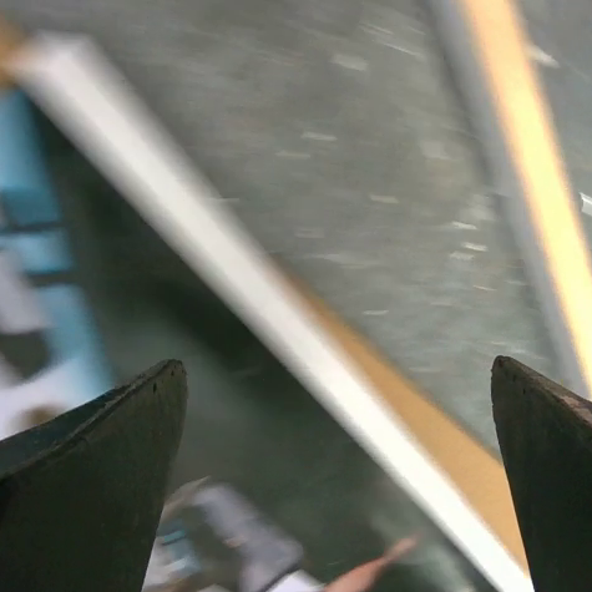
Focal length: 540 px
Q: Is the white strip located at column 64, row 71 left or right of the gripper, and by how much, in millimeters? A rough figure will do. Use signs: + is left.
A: 81
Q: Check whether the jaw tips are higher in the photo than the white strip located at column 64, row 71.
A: no
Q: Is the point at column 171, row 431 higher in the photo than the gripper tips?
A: no
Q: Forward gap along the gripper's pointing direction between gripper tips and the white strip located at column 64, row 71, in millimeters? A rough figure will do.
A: 75
